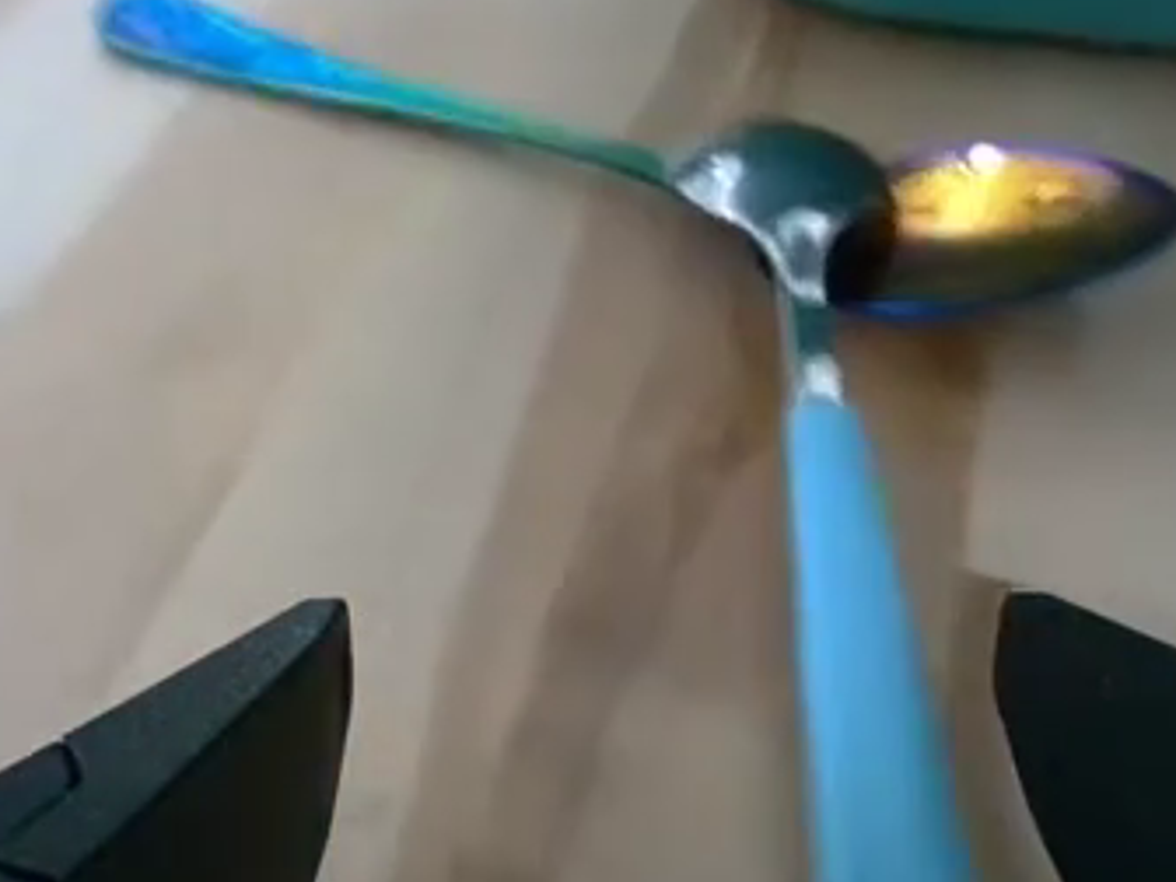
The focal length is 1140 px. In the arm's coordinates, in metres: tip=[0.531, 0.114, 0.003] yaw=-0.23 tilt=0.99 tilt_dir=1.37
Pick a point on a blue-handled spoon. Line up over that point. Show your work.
Blue-handled spoon: at (862, 677)
Spot straight below the gripper: (674, 712)
Error right in the picture: about 0.019 m
Error up in the picture: about -0.002 m
Picture right, in the arm's axes = (cos(yaw), sin(yaw)) = (cos(-0.23), sin(-0.23)) = (0.974, -0.228)
Picture up, in the arm's axes = (-sin(yaw), cos(yaw)) = (0.228, 0.974)
Move = error right * picture right + error up * picture up = 0.019 * (0.974, -0.228) + (-0.002) * (0.228, 0.974) = (0.018, -0.006) m
New position = tip + move = (0.531, 0.114) + (0.018, -0.006) = (0.549, 0.108) m
Length of the move = sqrt(0.018^2 + (-0.006)^2) = 0.019 m
Lined up already (within 0.02 m)? 0.019 < 0.02, so yes
